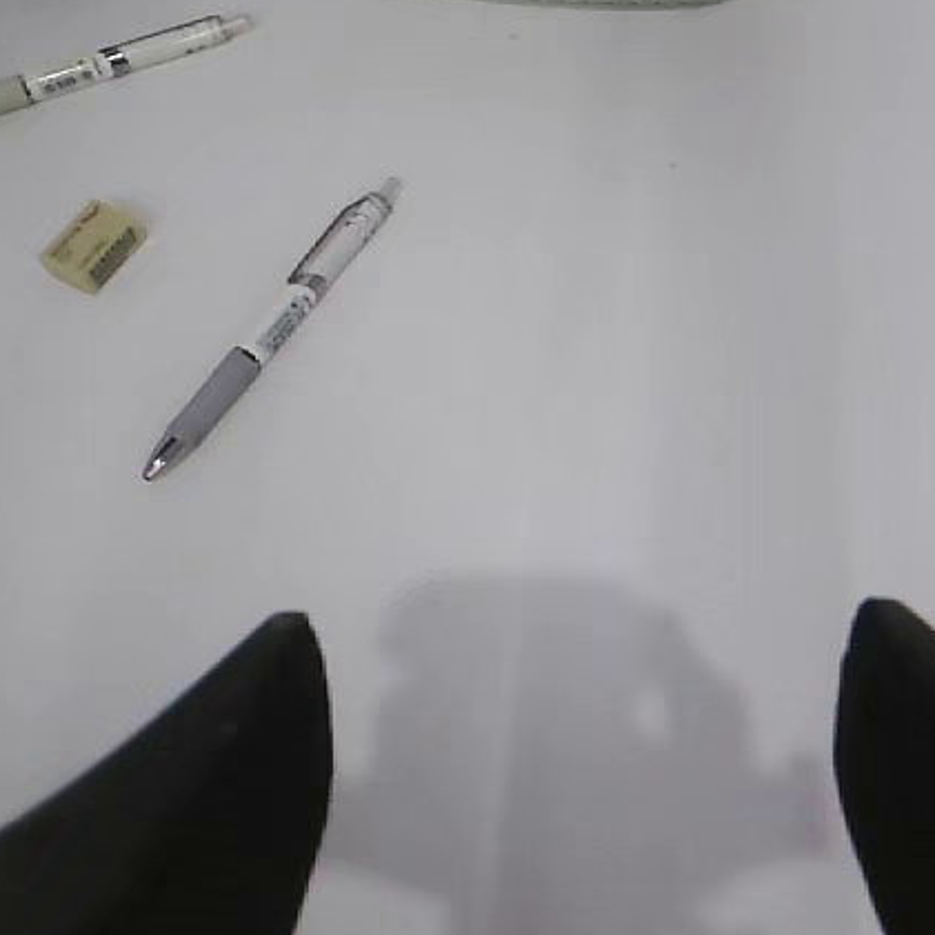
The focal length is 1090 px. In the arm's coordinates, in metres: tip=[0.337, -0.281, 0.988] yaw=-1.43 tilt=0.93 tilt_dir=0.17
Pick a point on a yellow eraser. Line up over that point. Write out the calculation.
Yellow eraser: at (101, 236)
Going straight down, the gripper lands at: (606, 913)
Error right in the image ≈ -0.180 m
Error up in the image ≈ 0.234 m
Image right, in the arm's axes = (cos(yaw), sin(yaw)) = (cos(-1.43), sin(-1.43)) = (0.140, -0.990)
Image up, in the arm's axes = (-sin(yaw), cos(yaw)) = (0.990, 0.140)
Move = error right × image right + error up × image up = -0.180 × (0.140, -0.990) + 0.234 × (0.990, 0.140) = (0.206, 0.211) m
New position = tip + move = (0.337, -0.281) + (0.206, 0.211) = (0.543, -0.070) m
Length of the move = √(0.206² + 0.211²) = 0.295 m
Lined up before the move (within 0.02 m)? 0.295 ≥ 0.02, so no
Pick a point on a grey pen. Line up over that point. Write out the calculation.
Grey pen: at (358, 223)
Going straight down, the gripper lands at: (606, 913)
Error right in the image ≈ -0.087 m
Error up in the image ≈ 0.242 m
Image right, in the arm's axes = (cos(yaw), sin(yaw)) = (cos(-1.43), sin(-1.43)) = (0.140, -0.990)
Image up, in the arm's axes = (-sin(yaw), cos(yaw)) = (0.990, 0.140)
Move = error right × image right + error up × image up = -0.087 × (0.140, -0.990) + 0.242 × (0.990, 0.140) = (0.227, 0.120) m
New position = tip + move = (0.337, -0.281) + (0.227, 0.120) = (0.564, -0.161) m
Length of the move = √(0.227² + 0.120²) = 0.257 m
Lined up before the move (within 0.02 m)? 0.257 ≥ 0.02, so no
